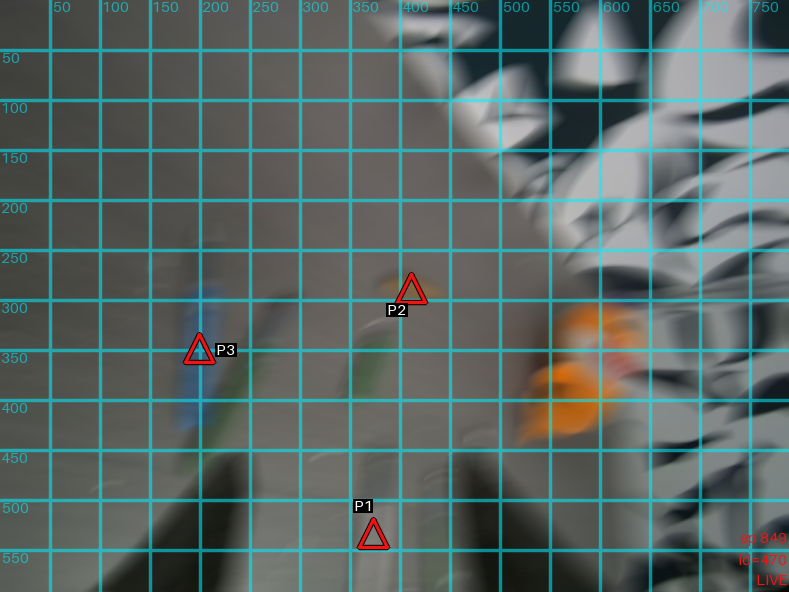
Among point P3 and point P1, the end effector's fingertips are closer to point P3.
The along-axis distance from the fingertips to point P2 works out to 23 centimeters.
